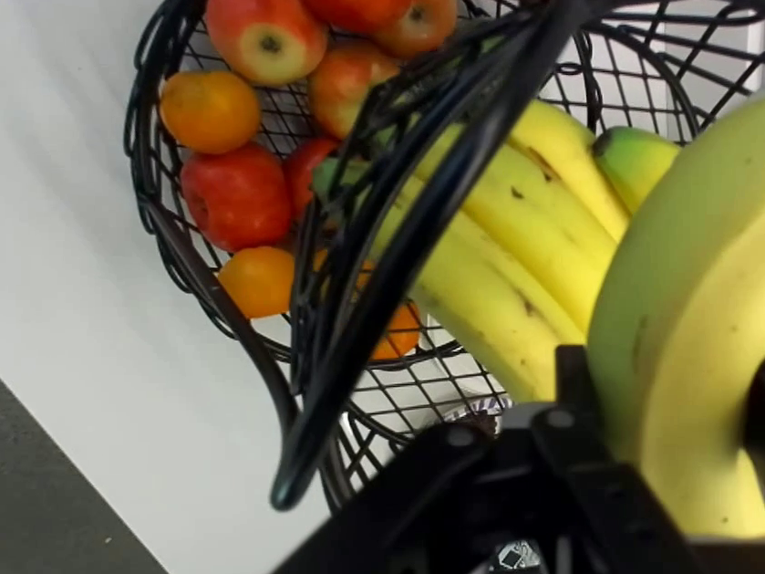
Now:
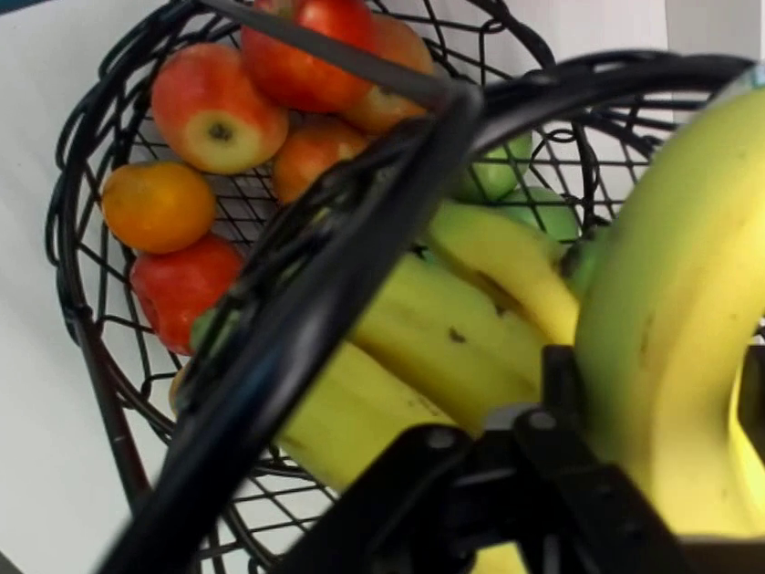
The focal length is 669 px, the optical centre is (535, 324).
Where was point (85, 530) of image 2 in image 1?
[123, 419]
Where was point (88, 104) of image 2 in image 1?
[168, 8]
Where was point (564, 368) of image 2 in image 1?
moved
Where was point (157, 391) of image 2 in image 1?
hidden
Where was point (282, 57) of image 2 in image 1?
out of view
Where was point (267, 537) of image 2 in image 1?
hidden
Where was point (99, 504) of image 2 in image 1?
[137, 395]
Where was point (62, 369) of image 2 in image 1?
[110, 265]
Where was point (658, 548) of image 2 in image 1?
on the gripper
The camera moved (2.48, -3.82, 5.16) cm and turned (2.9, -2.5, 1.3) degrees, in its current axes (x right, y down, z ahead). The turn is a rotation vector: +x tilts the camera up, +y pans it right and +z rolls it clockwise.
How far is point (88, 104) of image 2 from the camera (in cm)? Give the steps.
Match in image 1: (168, 8)
Lens distortion: small
With the camera's turn undone = (168, 8) rotated by (-2.9, 2.5, -1.3) degrees = (206, 63)
Parallax in x = 206 - 88 = 118 px
Pixels from centre = 206 - 535 = -329 px
Depth = (focal length * move right - pixels from centre * move ahead) / parallax = (669 * 2.48 - (-329) * 5.16) / 118 = (1659.12 - (-1697.64)) / 118 = 3356.76 / 118 = 28.4 cm
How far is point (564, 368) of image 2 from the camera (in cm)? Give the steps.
Match in image 1: it moved, so can't triangulate
Depth by eye ~ 15.1 cm
